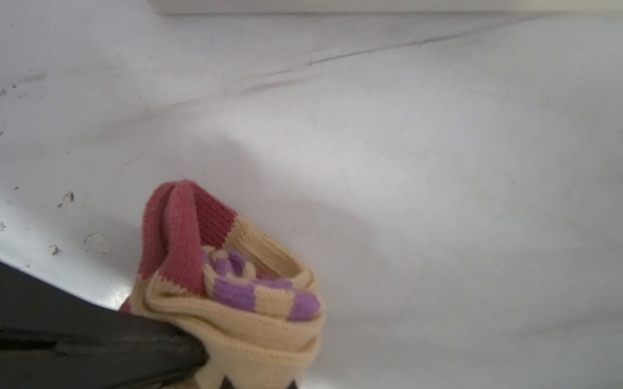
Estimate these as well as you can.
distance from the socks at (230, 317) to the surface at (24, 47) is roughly 6.2 in
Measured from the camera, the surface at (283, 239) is 5.1 in away.
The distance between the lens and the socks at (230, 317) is 3.0 in.
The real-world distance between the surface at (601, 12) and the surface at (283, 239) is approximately 5.3 in.
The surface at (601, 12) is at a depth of 5.3 in.
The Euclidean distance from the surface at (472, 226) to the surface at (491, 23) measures 2.8 in.
